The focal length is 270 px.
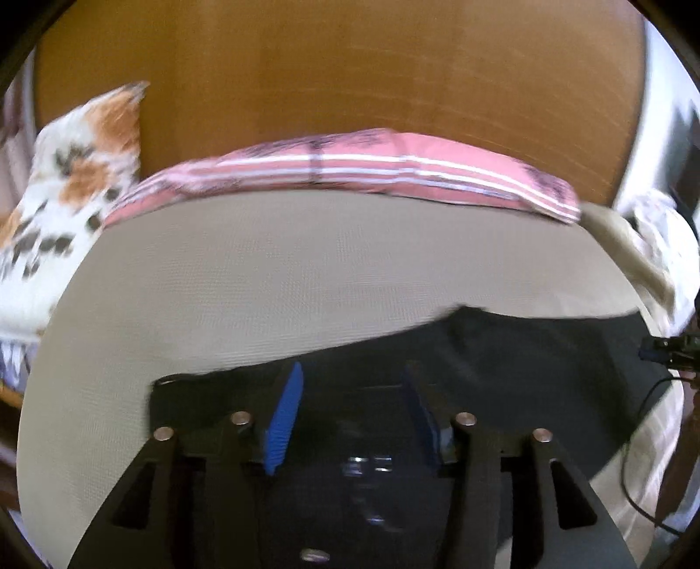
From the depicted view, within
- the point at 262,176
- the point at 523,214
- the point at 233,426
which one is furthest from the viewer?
the point at 523,214

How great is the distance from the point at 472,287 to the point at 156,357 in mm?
363

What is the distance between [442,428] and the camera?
72mm

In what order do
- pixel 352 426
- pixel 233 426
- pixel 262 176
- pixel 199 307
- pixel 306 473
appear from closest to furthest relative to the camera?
pixel 233 426, pixel 306 473, pixel 352 426, pixel 199 307, pixel 262 176

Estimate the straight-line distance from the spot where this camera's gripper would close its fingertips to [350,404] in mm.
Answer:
76

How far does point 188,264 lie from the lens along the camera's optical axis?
0.953 feet

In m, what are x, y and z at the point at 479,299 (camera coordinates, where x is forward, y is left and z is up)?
(0.301, -0.156, -0.005)

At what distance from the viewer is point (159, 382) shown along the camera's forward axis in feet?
0.588

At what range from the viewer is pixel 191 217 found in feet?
1.165

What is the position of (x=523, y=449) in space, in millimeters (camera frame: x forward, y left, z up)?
(61, -54, -48)

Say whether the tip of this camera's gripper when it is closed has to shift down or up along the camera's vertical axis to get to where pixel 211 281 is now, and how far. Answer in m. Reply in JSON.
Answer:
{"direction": "up", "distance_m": 0.050}

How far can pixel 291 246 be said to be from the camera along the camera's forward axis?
32.7cm

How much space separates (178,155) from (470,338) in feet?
2.199

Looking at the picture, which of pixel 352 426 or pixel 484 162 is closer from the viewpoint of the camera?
pixel 352 426

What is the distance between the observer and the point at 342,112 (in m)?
0.482

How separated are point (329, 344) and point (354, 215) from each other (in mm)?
219

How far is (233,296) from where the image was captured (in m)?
0.265

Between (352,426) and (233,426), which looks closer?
(233,426)

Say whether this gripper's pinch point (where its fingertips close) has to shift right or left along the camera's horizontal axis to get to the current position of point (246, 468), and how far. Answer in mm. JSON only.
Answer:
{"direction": "left", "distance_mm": 28}

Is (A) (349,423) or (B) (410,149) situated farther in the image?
(B) (410,149)

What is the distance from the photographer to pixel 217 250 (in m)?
0.310

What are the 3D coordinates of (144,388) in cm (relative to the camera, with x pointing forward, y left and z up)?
(18.2, 18.9, -8.5)

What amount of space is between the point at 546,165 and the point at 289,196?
2.384 feet

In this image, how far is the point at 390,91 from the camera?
17.67 inches

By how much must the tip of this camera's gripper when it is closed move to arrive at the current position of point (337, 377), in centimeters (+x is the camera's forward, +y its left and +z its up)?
(7.5, 1.0, -3.0)

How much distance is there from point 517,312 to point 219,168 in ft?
1.598

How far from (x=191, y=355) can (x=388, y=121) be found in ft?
1.886
